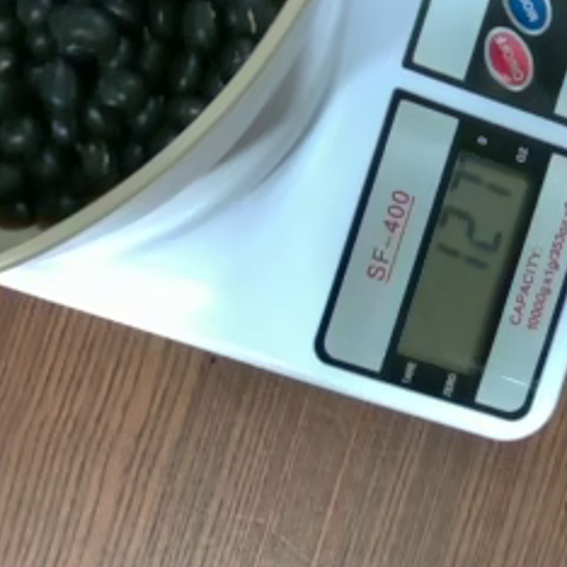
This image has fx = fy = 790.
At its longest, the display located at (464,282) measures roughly 5 centimetres.
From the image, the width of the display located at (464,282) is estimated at 2 centimetres.
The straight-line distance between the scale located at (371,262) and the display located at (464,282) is 2 centimetres.
